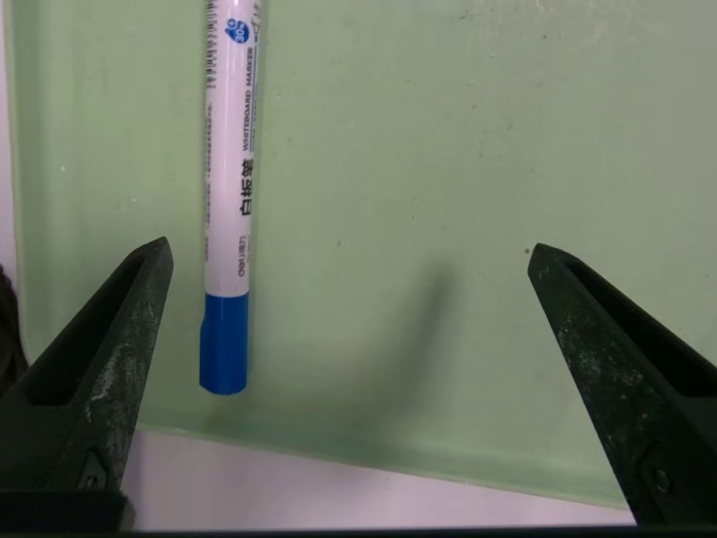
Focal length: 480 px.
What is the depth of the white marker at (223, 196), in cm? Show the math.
Real size: about 1.5 cm
Edges: (205, 196), (252, 197)
Size in the image = sqrt((252 - 205)^2 + (197 - 196)^2) = 47 px
Depth = focal length * real size / size in the image = 480 * 1.5 / 47 = 15.3 cm
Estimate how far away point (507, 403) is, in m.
0.18
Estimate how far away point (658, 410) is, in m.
0.08
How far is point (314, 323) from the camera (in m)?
0.18
